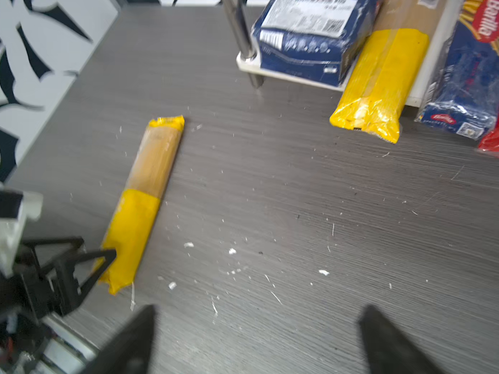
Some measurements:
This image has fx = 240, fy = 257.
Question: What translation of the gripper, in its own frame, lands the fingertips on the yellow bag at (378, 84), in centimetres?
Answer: The hand-frame displacement from the fingertips to the yellow bag at (378, 84) is 15.2 cm right, 5.1 cm up and 25.8 cm forward.

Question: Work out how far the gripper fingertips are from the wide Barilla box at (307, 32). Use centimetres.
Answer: Measured from the fingertips, the wide Barilla box at (307, 32) is 32.8 cm away.

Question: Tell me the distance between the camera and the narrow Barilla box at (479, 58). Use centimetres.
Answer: The estimated depth of the narrow Barilla box at (479, 58) from the camera is 27.2 cm.

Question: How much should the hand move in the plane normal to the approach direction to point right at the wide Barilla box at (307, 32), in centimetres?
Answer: The alignment correction needed for the wide Barilla box at (307, 32) in the end effector's frame is 6.6 cm right and 10.7 cm up.

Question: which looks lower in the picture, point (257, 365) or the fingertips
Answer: Point (257, 365) is lower in the picture.

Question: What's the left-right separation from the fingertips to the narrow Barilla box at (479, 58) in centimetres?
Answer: The TCP must translate sideways to align with the narrow Barilla box at (479, 58), by 25.2 cm right.

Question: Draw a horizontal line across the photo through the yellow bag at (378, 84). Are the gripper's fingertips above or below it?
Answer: The gripper's fingertips appear below the yellow bag at (378, 84) in the photo.

